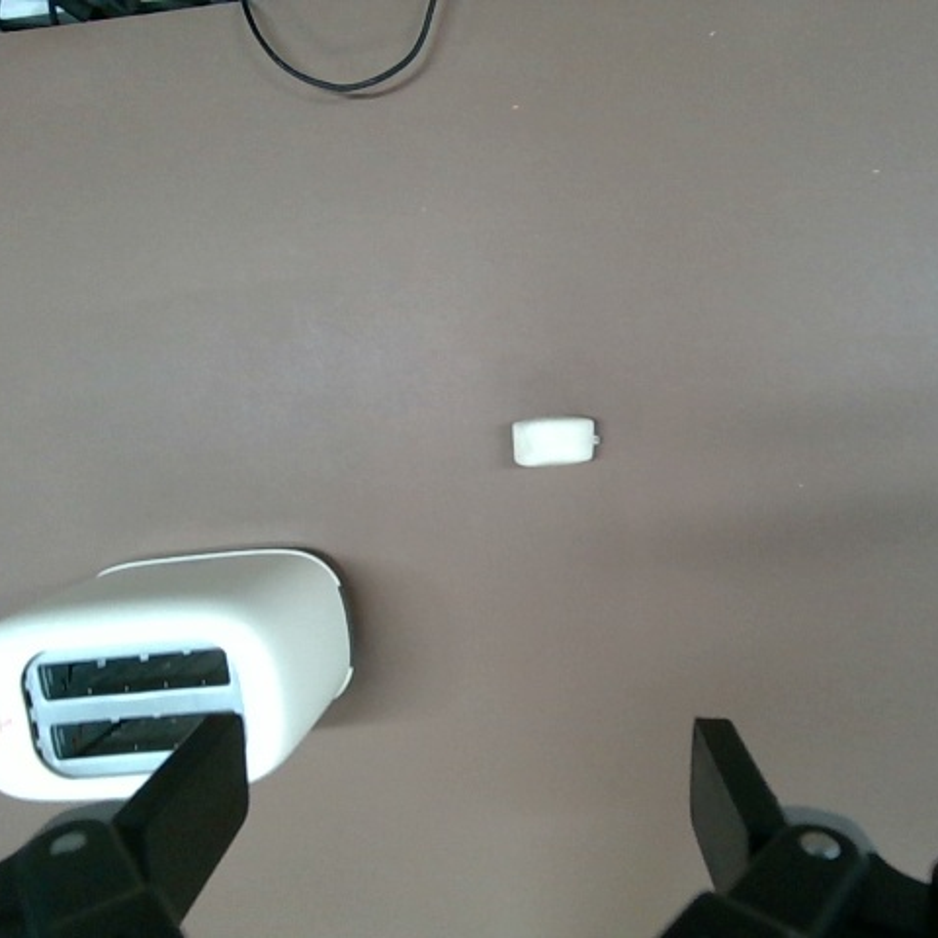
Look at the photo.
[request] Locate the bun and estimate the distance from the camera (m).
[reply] I don't see the bun anywhere in the frame.
